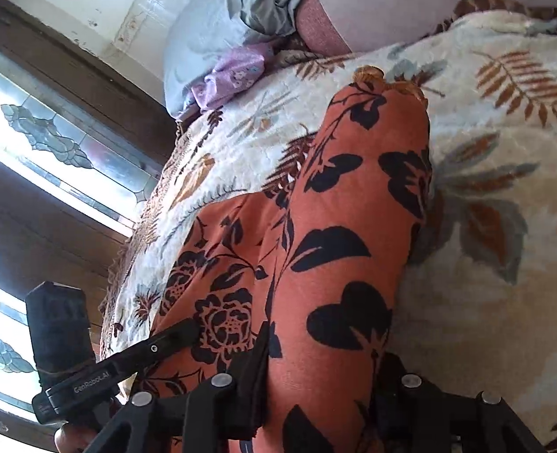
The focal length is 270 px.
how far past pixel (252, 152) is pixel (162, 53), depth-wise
about 49.8 centimeters
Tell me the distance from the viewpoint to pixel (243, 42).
about 49.6 centimeters
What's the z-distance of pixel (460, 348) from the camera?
about 12.9 centimeters
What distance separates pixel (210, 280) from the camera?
about 23.6 centimeters
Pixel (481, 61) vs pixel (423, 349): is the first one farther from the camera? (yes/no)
yes
